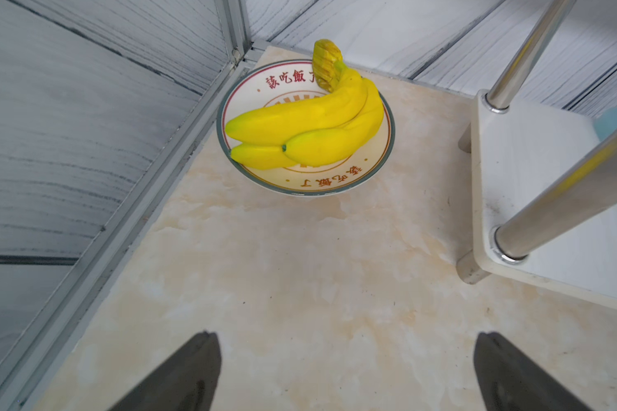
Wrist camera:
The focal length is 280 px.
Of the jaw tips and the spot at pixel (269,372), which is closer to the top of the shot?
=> the jaw tips
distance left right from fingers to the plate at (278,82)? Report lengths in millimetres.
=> left: 76 millimetres
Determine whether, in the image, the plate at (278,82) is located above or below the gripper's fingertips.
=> above
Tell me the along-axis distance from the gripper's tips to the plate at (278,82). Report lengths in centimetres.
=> 30.3 centimetres
